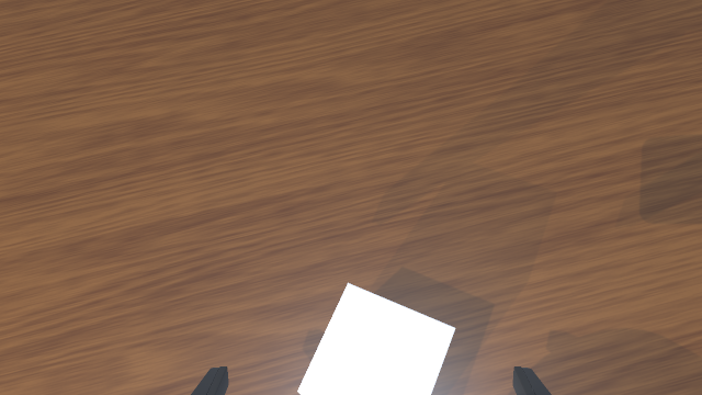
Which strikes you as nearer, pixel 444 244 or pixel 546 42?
pixel 444 244

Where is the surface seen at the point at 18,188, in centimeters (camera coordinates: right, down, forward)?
(-14.0, -0.4, 23.8)

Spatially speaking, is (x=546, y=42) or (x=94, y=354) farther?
(x=546, y=42)

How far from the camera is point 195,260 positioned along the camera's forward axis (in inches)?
8.64

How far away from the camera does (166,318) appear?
21.0cm

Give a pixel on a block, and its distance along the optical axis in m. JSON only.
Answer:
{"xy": [376, 349], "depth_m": 0.167}

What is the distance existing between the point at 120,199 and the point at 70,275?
0.116 feet

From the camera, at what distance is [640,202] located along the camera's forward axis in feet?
0.726

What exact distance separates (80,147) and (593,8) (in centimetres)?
24.2

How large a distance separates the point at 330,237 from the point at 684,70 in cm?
17.2

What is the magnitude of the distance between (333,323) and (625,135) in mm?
150

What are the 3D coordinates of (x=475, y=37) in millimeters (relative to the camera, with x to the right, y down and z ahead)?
(58, -74, 262)

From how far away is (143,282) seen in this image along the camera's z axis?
21.7cm

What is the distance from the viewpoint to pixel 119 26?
10.84 inches

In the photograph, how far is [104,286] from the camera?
217mm

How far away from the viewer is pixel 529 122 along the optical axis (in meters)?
0.240

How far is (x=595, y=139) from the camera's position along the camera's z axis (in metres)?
0.235

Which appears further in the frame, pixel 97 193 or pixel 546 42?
pixel 546 42
